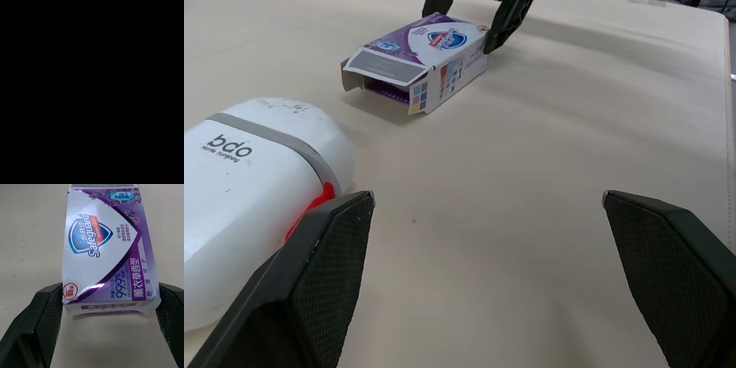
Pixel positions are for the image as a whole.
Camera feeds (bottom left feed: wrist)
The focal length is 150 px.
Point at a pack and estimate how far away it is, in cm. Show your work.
Pixel: (108, 249)
Opposite edges: (63, 250), (151, 247)
Size in pixels = √((151 - 63)² + (250 - 247)²) = 88 px
Actual size ≈ 5.5 cm
Depth = focal length × actual size / size in pixels = 150 × 5.5 / 88 = 9.4 cm
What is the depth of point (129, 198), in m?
0.111
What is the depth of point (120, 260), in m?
0.087
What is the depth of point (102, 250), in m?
0.092
